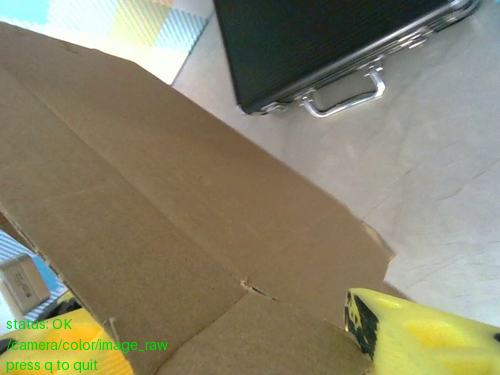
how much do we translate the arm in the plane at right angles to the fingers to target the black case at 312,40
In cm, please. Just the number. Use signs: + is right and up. +7.4, +7.1
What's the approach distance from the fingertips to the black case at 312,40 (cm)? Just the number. 32.7
